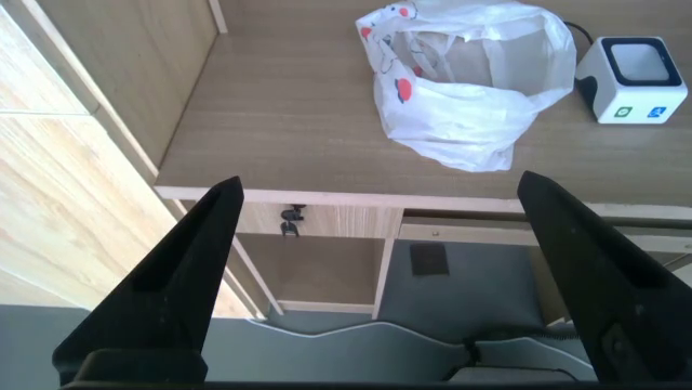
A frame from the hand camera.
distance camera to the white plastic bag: 53.4 cm
